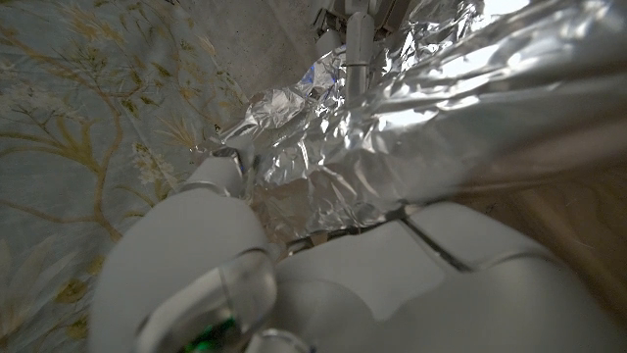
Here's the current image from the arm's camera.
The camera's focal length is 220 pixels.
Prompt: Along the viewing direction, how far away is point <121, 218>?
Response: approx. 14.2 inches

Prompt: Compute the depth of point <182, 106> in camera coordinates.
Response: approx. 22.6 inches

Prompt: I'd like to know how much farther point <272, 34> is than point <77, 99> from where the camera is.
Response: approx. 17.7 inches

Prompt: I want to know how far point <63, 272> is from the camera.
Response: approx. 11.3 inches

